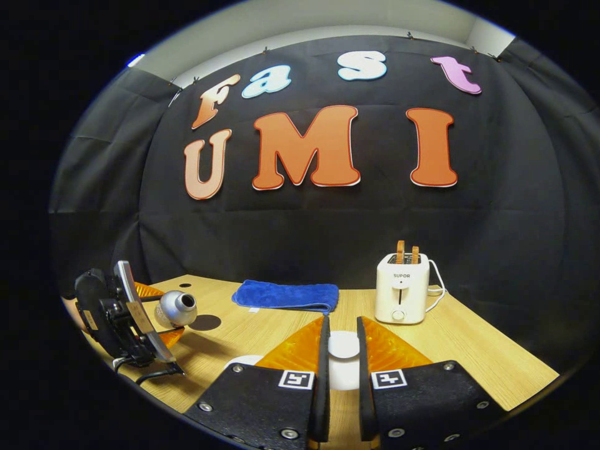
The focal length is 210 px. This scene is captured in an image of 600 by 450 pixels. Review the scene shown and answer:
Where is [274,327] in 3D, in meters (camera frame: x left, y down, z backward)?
(0.077, 0.285, -0.433)

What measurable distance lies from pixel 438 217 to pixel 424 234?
0.245 ft

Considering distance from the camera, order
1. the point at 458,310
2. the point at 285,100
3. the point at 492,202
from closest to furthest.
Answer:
the point at 458,310 → the point at 492,202 → the point at 285,100

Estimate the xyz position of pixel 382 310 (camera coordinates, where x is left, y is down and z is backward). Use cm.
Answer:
(-18.2, 22.6, -39.3)

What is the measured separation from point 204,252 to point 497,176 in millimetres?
1163

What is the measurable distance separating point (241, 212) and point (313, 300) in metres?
0.424

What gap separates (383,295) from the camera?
15.39 inches

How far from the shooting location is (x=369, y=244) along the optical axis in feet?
1.919

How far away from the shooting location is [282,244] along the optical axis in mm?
675

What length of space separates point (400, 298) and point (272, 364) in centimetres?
37.7

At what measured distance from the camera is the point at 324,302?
1.723ft

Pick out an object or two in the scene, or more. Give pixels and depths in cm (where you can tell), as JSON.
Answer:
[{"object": "bottle", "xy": [176, 308]}, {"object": "bench", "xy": [477, 355], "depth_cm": 16.3}]

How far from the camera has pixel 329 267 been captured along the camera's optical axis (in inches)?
25.10

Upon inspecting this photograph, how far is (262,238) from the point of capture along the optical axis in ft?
2.284

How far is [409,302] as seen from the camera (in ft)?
1.149

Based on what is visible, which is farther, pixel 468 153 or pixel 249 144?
pixel 249 144

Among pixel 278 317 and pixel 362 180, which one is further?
pixel 362 180

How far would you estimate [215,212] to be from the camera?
750 mm
